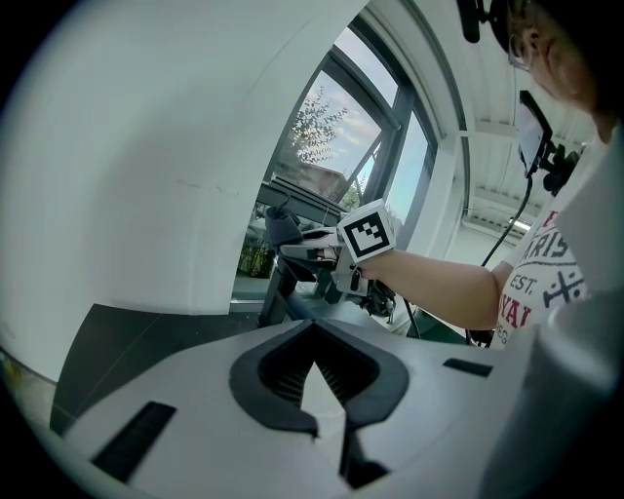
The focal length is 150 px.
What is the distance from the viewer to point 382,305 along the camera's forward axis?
1.232 m

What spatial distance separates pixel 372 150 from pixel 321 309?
0.994 m

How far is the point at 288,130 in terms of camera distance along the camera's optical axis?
50.2cm

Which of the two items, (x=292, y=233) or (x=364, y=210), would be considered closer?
(x=364, y=210)

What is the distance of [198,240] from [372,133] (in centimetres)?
110.0

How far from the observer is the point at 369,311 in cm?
127.5

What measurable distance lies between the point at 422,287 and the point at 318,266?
18.2cm

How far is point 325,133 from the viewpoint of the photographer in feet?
2.062

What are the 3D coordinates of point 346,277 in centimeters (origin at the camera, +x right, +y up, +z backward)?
(6.2, -5.3, -25.9)

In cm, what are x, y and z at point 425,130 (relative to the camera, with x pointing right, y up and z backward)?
(129.3, 134.6, -115.6)

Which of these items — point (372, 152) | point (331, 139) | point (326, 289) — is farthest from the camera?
point (326, 289)

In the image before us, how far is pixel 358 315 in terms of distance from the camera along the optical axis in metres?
0.536

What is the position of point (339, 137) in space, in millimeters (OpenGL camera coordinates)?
(149, 593, -679)

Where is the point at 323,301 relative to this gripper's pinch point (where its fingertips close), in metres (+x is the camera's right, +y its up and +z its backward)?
(0.080, -0.378, -1.026)

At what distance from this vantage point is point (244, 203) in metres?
0.278

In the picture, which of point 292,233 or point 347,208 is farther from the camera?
point 347,208

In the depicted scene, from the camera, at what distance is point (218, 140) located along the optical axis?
208 millimetres

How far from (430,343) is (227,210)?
0.334 m

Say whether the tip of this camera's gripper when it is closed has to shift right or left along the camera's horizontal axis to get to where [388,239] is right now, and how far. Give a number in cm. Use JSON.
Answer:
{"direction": "right", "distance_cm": 9.9}

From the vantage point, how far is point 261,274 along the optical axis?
848 mm

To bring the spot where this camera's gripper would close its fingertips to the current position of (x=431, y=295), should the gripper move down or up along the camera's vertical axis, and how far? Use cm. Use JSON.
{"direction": "down", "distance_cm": 2.4}

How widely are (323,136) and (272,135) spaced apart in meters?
0.513

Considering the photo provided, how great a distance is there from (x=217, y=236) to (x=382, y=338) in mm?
312

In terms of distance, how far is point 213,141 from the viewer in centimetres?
20.3

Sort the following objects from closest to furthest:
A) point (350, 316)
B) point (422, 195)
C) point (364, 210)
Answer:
point (364, 210) < point (350, 316) < point (422, 195)

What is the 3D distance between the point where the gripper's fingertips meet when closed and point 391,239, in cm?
14.7

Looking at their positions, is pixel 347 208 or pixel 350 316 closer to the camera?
pixel 350 316
